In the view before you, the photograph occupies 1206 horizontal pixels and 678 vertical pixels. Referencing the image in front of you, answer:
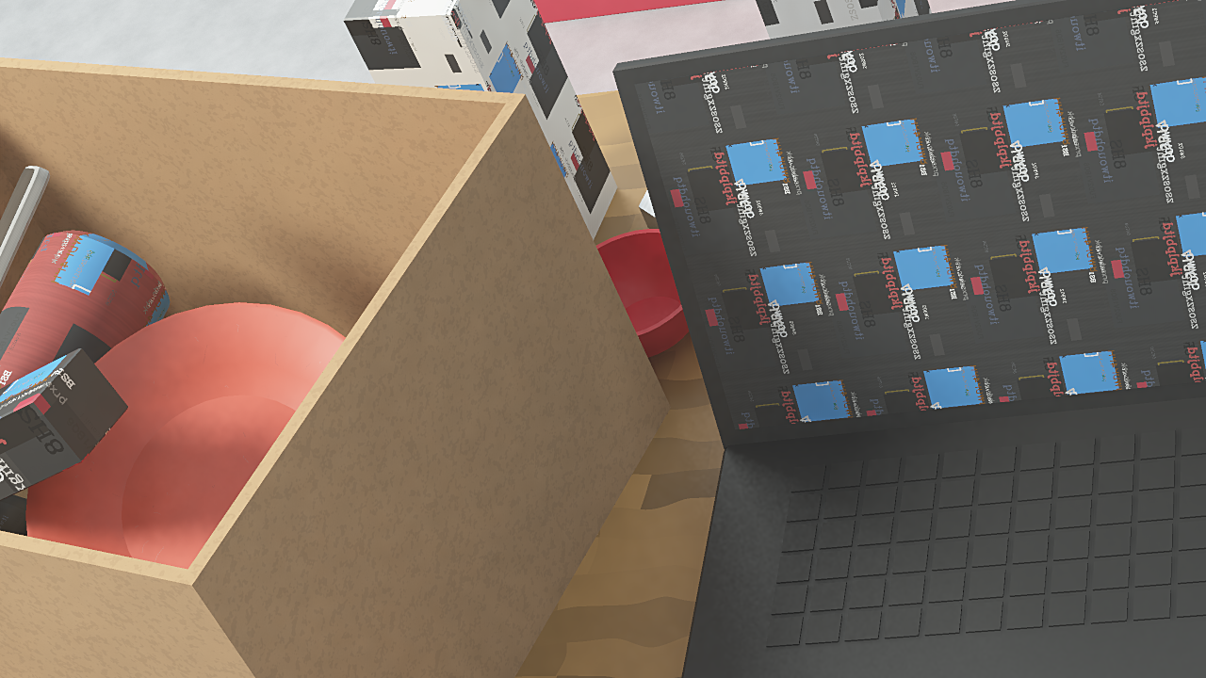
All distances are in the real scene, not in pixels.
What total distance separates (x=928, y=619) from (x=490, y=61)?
391 mm

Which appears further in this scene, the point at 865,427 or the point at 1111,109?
the point at 865,427

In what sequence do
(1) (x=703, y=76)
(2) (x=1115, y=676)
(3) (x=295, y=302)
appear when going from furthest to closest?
(3) (x=295, y=302), (1) (x=703, y=76), (2) (x=1115, y=676)

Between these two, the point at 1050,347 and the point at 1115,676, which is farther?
the point at 1050,347

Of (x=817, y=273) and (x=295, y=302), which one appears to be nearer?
(x=817, y=273)

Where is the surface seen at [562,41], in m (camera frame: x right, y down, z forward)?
(-0.049, -0.358, 3.165)

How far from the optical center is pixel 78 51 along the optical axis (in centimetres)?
352.5

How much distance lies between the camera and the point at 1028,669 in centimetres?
116.4

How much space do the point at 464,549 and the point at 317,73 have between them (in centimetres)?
212.6

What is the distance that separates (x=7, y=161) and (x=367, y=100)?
300mm

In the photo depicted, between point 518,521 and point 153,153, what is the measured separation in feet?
1.011

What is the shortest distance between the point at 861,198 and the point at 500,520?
23.0 cm

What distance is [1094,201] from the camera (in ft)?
3.951

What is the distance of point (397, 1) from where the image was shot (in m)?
1.376

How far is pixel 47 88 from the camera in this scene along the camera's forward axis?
140.7 cm

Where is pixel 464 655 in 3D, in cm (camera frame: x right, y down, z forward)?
(-6.5, 15.0, 124.2)

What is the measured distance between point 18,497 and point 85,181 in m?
0.181

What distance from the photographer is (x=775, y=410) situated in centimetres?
130.7

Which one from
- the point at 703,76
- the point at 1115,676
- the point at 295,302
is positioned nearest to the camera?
the point at 1115,676

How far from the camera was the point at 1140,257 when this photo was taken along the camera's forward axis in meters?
1.213

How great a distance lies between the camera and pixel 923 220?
1.232 m

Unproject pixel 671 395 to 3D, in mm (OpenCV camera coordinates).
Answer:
(36, 30, 1383)

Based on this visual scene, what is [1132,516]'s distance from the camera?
120.5 centimetres
